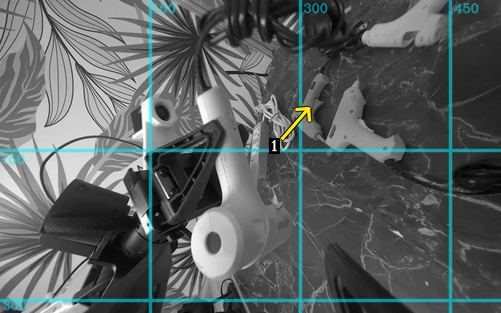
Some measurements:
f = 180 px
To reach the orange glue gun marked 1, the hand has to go right.
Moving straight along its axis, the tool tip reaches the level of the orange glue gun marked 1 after 32cm.
